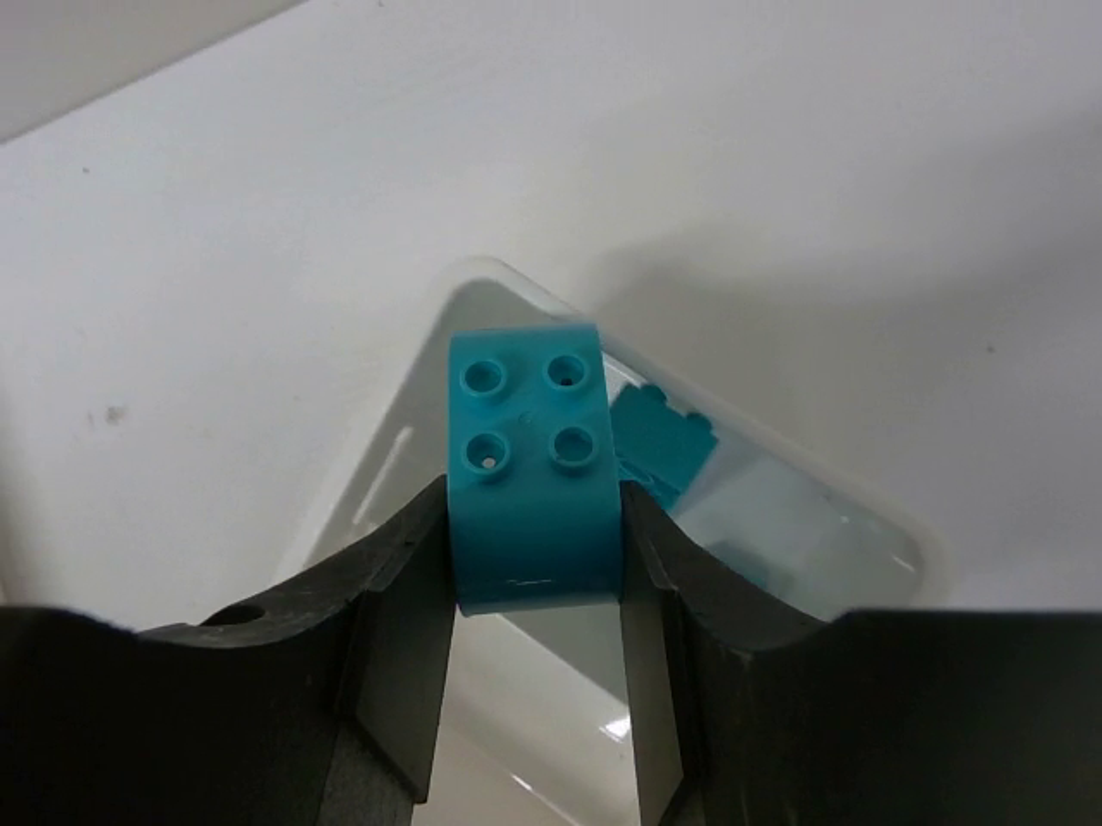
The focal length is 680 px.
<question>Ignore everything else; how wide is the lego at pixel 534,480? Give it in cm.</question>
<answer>3.2 cm</answer>
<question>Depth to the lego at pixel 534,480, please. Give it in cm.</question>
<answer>12.7 cm</answer>
